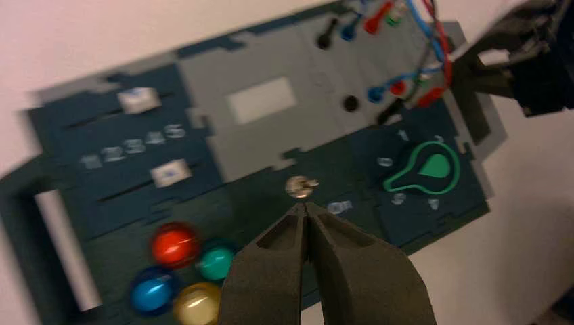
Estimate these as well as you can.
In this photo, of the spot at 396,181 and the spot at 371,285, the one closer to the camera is the spot at 371,285.
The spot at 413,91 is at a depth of 24 cm.
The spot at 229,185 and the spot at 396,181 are 12 cm apart.
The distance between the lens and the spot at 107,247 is 20 cm.
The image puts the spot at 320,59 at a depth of 23 cm.
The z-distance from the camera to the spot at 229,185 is 21 cm.
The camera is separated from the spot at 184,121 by 21 cm.
